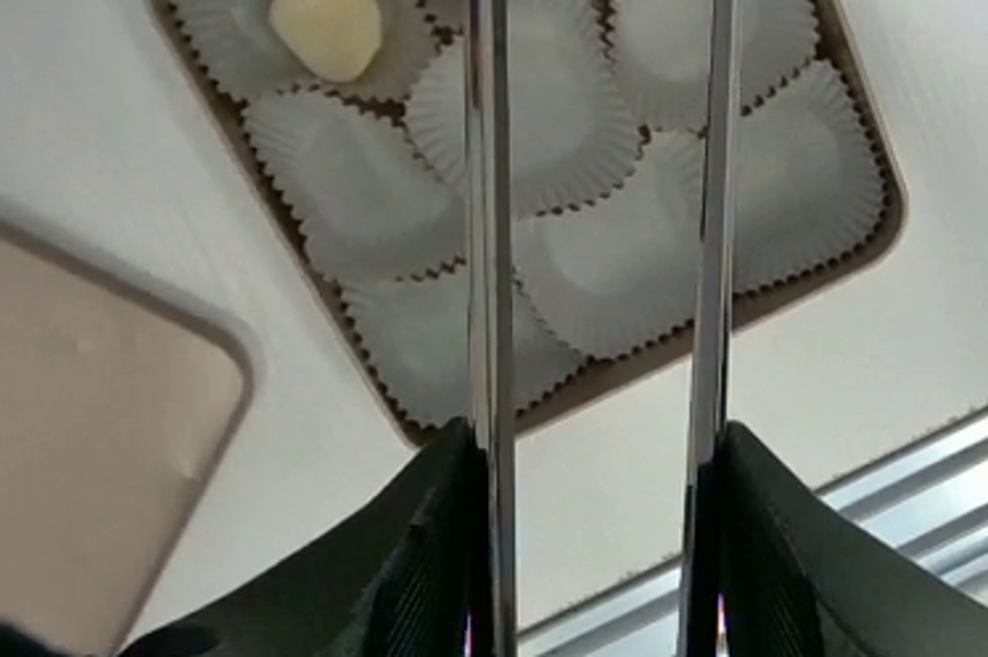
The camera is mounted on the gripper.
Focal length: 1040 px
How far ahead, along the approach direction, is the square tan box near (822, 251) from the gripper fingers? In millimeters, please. approx. 168 millimeters
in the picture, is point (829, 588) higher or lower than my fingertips lower
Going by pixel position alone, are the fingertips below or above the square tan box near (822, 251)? below
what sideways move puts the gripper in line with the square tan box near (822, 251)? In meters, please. right 0.076 meters
